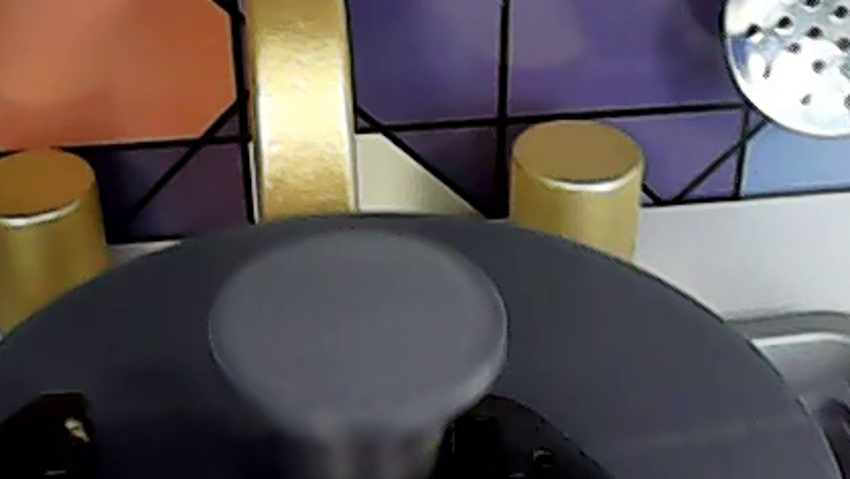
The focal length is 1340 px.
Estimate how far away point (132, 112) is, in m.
0.289
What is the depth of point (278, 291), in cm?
11.2
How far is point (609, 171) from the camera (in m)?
0.262
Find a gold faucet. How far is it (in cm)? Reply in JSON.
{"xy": [299, 76], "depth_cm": 21.2}
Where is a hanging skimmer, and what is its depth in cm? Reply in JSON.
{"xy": [832, 15], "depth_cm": 27.3}
